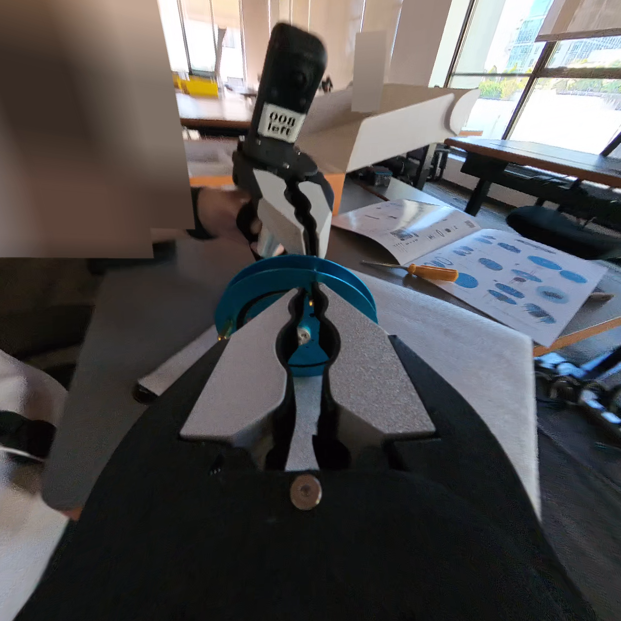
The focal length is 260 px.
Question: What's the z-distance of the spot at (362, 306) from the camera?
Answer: 0.176 m

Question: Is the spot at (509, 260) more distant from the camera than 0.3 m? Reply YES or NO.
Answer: YES

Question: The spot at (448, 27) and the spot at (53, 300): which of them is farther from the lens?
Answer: The spot at (448, 27)

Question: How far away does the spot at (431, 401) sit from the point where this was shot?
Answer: 0.072 m

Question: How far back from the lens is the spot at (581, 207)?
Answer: 1.043 m

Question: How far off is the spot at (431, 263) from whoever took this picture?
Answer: 0.431 m

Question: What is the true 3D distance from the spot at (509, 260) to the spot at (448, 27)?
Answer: 4.528 m

